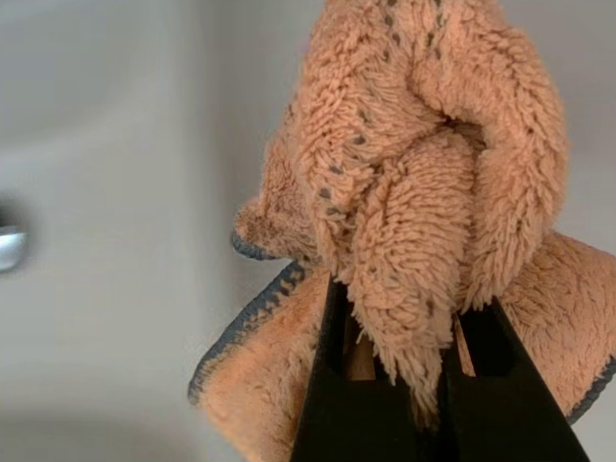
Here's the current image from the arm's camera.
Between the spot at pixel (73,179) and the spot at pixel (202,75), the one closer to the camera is the spot at pixel (202,75).
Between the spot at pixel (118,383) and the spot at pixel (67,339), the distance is 6.3 centimetres.
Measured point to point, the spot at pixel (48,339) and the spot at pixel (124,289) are 9.2 centimetres apart.
